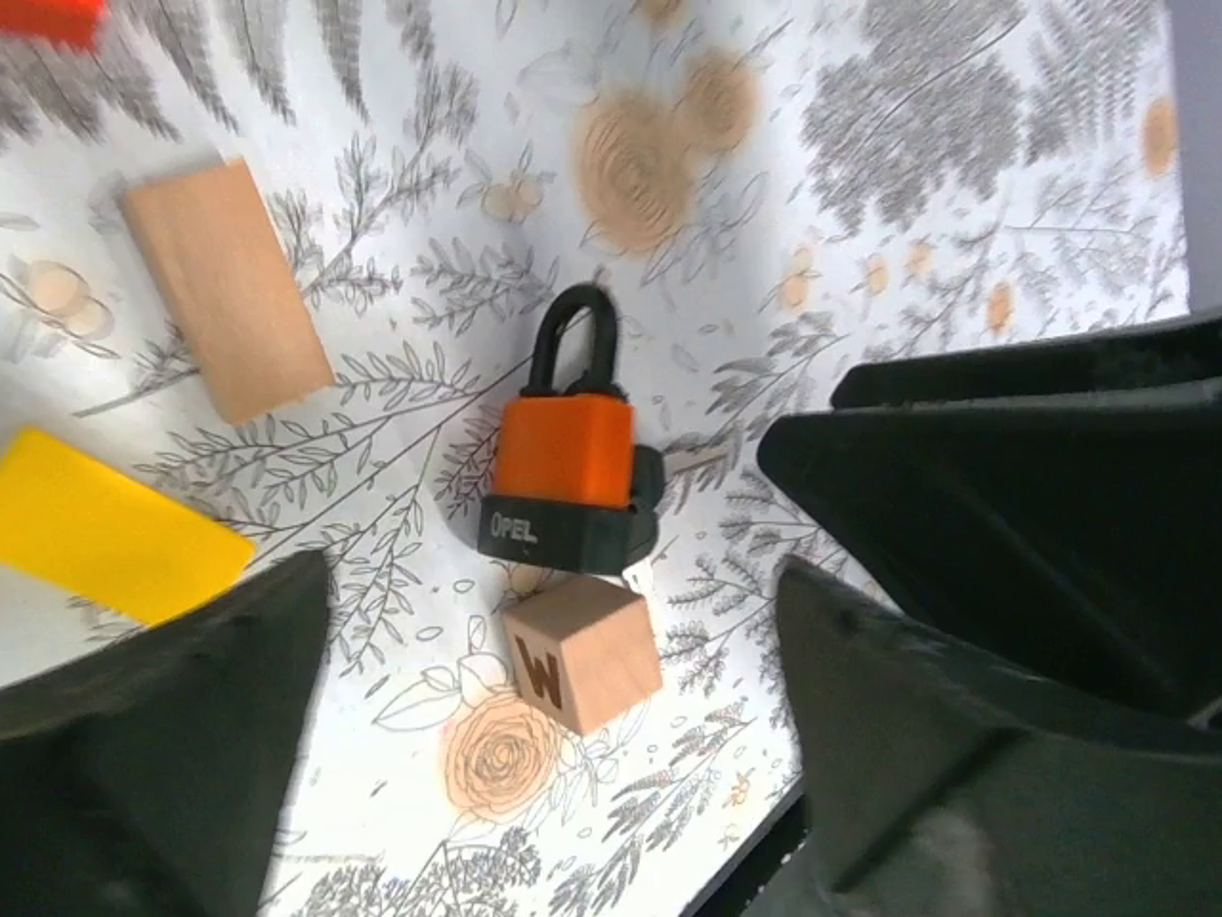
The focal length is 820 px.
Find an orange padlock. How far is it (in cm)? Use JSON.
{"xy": [579, 482], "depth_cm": 19.0}
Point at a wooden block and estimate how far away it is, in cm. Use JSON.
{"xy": [197, 214], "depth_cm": 16.4}
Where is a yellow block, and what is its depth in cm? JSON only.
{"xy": [62, 516], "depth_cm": 15.6}
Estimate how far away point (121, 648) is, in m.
0.097
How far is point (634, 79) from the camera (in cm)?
23.5
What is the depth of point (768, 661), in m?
0.301
